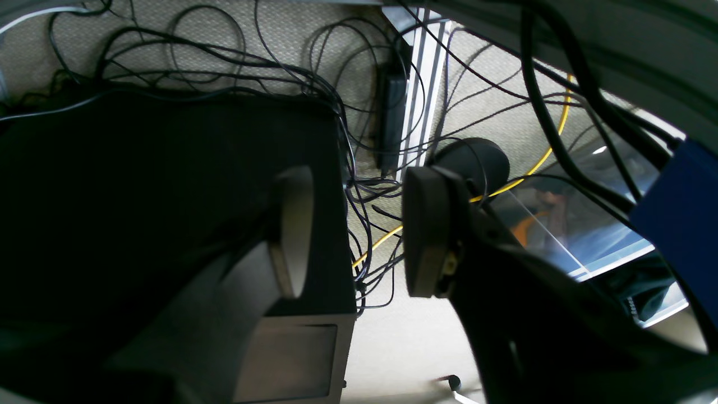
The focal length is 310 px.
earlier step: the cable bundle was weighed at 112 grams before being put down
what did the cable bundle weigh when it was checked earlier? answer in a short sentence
it weighed 112 grams.
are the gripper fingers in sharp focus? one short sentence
no, the gripper fingers look blurry.
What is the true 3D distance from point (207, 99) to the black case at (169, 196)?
That's roughly 27.0 centimetres.
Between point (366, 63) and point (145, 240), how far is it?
45.2 centimetres or so.
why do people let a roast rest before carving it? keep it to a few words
so it keeps its juices
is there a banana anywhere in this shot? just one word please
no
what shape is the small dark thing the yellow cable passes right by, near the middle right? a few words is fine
rounded, like an oval
